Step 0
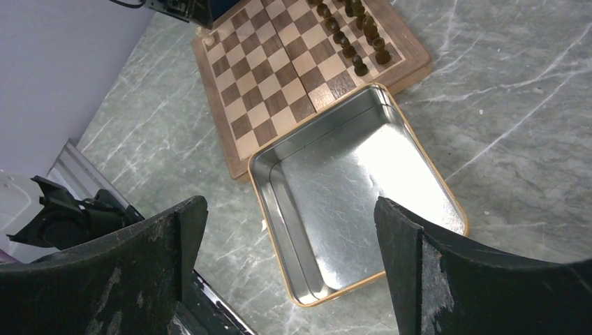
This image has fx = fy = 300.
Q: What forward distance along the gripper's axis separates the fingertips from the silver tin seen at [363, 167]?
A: 5.8 inches
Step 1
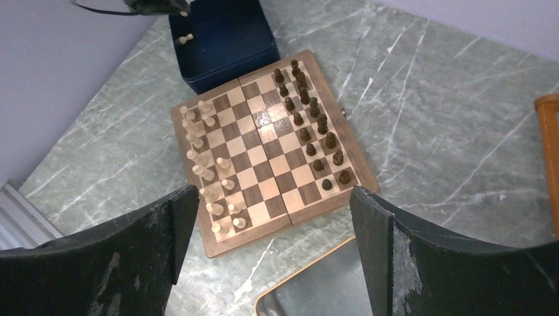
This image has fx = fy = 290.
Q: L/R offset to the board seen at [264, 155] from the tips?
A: 1.2 inches to the left
